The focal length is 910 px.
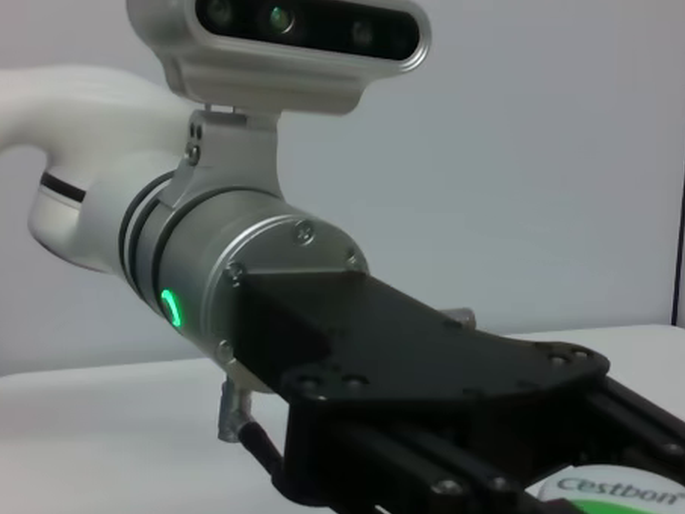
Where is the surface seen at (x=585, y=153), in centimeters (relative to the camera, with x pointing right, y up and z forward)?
(20.7, 8.8, 77.5)

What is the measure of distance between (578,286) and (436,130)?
0.197m

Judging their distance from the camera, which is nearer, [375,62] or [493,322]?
[375,62]

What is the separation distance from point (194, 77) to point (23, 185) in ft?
1.583

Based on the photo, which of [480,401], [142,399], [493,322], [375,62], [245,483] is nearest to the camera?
[480,401]

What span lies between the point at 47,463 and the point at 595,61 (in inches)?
20.43

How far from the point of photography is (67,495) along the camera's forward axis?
1.885 feet

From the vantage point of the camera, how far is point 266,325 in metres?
0.247

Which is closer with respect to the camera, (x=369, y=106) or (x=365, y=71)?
(x=365, y=71)

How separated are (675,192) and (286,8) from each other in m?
0.626

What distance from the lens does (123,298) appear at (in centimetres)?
75.0

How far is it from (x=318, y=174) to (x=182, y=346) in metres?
0.185

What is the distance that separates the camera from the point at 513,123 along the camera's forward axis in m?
0.757

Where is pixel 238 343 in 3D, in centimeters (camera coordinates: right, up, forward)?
(-3.0, -2.5, 26.2)

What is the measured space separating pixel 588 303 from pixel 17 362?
48.9cm

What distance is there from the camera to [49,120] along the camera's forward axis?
38.3 centimetres

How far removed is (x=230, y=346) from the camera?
26.3 centimetres

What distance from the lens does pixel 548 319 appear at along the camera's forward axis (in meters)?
0.817

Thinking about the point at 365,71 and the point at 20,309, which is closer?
the point at 365,71

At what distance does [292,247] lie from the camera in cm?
27.2

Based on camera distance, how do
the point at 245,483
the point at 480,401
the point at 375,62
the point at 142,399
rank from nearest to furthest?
the point at 480,401, the point at 375,62, the point at 245,483, the point at 142,399

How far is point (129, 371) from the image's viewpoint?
0.748 m

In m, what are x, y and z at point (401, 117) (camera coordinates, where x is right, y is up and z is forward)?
(0.048, 0.113, 0.740)
